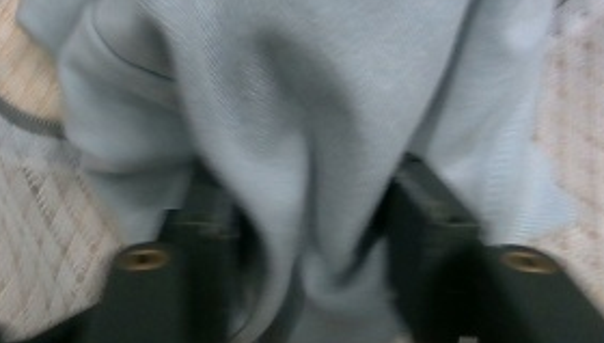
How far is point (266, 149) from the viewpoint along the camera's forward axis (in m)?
0.086

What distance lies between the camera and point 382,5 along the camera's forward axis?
0.077m

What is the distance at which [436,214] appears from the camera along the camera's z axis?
7.6 centimetres

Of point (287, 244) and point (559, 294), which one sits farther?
point (287, 244)

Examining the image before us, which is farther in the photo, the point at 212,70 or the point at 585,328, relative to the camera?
the point at 212,70

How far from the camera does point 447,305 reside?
0.078 metres

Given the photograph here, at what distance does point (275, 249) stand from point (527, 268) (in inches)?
1.60

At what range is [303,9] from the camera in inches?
2.94

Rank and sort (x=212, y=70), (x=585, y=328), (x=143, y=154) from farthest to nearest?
1. (x=143, y=154)
2. (x=212, y=70)
3. (x=585, y=328)

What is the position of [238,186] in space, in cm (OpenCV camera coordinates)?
(-1.2, 0.3, 8.4)

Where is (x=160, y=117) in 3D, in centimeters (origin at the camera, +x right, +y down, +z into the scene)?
(-3.1, -1.2, 10.0)

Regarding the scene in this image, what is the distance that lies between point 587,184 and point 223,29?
0.323 feet

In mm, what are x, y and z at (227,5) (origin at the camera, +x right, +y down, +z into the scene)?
(-13, -28, 77)

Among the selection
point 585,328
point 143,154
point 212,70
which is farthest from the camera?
point 143,154

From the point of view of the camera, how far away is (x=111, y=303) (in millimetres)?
61

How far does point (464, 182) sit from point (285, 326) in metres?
0.047

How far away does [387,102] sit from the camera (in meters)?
0.082

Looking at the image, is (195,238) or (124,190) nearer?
(195,238)

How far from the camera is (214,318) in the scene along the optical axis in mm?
72

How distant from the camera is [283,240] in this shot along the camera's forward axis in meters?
0.087

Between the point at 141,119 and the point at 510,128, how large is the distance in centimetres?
7.8

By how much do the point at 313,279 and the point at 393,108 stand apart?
0.037 metres
